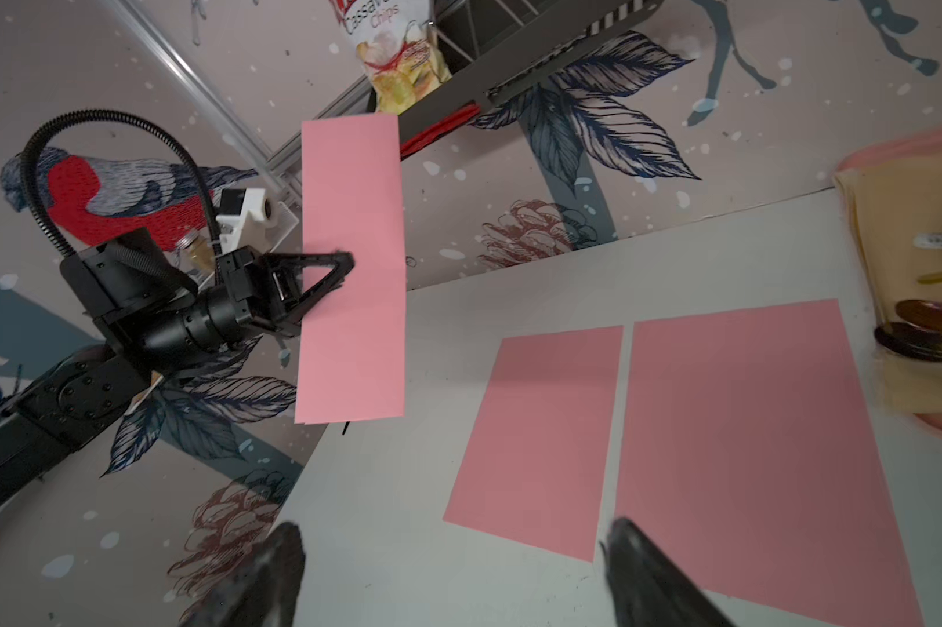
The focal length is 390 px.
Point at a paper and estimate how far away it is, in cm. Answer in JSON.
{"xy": [353, 330], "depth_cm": 35.7}
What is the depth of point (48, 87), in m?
0.63
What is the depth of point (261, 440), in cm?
83.5
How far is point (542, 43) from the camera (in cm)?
40.5
